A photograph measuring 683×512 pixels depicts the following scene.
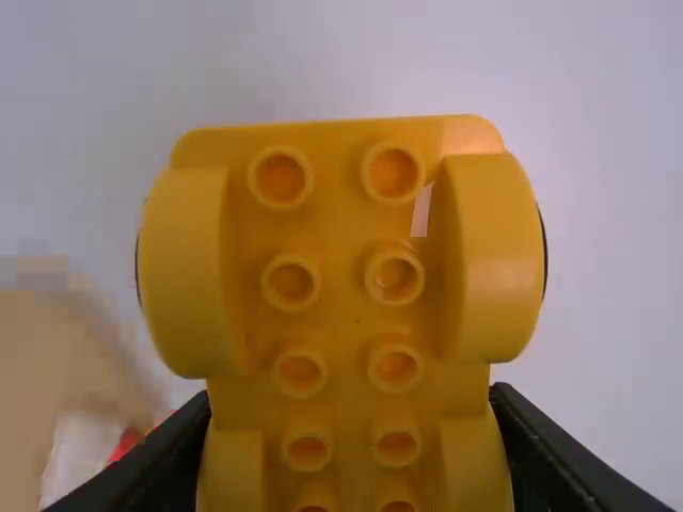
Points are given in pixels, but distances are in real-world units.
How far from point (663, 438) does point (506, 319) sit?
0.864 feet

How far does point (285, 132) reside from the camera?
0.206ft

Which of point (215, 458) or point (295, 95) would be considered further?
point (295, 95)

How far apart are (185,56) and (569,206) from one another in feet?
0.651

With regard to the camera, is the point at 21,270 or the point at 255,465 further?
the point at 21,270

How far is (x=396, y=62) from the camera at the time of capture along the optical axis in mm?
191

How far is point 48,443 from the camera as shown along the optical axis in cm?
23.1

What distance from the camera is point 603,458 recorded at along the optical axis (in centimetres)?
24.7

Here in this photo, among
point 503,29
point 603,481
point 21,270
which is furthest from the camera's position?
point 21,270

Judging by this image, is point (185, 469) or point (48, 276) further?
point (48, 276)

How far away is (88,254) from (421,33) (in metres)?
0.194

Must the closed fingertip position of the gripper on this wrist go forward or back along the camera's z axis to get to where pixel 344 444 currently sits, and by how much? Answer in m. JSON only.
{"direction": "back", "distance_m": 0.020}

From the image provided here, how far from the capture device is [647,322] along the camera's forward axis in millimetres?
226

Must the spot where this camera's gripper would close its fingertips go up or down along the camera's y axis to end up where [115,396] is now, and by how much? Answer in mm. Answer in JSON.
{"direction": "down", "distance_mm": 40}

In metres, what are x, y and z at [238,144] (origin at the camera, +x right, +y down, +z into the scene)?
(-0.017, -0.018, 0.064)

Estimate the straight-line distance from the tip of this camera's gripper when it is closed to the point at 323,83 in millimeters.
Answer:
153

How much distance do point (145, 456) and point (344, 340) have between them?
35mm

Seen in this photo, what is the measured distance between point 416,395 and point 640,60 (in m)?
0.210

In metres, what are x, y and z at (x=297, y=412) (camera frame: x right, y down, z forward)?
(-0.009, 0.027, 0.073)

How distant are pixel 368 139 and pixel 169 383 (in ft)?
0.691

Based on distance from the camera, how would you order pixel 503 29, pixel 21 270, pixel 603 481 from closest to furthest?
pixel 603 481 → pixel 503 29 → pixel 21 270

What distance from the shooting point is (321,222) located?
0.064 metres

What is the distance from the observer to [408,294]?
0.212 feet

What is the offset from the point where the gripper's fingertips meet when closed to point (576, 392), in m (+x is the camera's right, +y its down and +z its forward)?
(0.128, 0.041, 0.140)

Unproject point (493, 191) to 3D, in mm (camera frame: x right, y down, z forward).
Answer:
(21, -10, 60)

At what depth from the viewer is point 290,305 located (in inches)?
2.53

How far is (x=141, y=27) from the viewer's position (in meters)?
0.185
